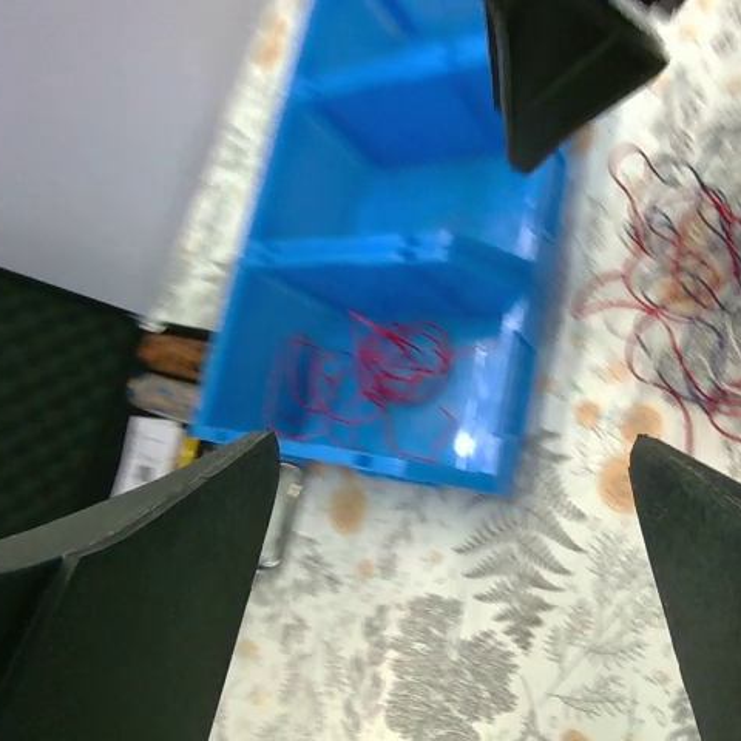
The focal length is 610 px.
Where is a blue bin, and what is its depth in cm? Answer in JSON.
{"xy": [395, 215], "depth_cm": 57.3}
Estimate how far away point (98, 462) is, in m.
0.631
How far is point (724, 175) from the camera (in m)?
0.438
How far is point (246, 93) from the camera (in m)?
0.744
